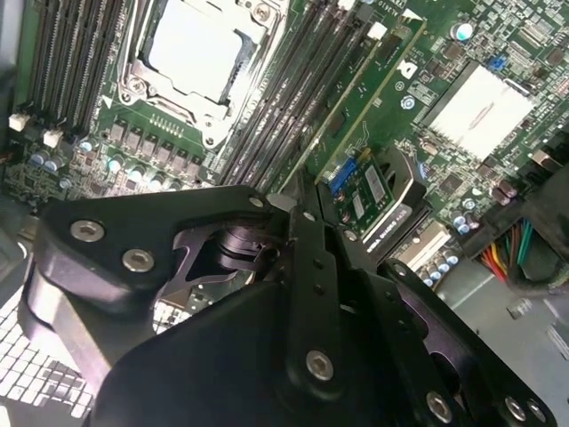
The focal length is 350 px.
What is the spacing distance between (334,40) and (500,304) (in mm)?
196

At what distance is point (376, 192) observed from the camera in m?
0.183

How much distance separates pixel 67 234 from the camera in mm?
70

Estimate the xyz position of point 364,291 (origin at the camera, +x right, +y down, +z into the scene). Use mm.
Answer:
(22, 22, 98)

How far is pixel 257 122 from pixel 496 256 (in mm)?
178

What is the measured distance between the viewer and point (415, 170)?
0.175 metres

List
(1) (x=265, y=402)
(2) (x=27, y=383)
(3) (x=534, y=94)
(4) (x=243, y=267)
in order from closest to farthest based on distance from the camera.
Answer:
(1) (x=265, y=402) → (4) (x=243, y=267) → (2) (x=27, y=383) → (3) (x=534, y=94)

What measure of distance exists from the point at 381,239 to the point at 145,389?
14.5 centimetres

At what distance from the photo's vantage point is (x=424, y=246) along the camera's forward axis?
0.820ft

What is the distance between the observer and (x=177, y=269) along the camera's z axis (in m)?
0.097

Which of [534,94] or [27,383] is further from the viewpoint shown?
[534,94]

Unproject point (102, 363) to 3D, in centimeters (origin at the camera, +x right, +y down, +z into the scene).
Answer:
(-3.3, 2.8, 6.3)

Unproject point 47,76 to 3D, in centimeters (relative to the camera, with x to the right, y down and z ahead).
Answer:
(-14.1, -8.1, 20.8)

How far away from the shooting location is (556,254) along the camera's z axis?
19.9 cm

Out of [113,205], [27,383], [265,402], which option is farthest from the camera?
[27,383]

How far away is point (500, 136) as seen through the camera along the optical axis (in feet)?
0.674

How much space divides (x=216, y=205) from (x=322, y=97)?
0.129 metres

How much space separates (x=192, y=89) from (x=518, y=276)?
225mm

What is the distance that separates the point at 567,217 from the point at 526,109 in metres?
0.063

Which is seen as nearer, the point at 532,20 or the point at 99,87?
the point at 532,20

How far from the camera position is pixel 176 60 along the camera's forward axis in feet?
0.640

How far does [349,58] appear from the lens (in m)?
0.195

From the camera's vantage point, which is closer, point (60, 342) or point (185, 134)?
point (60, 342)
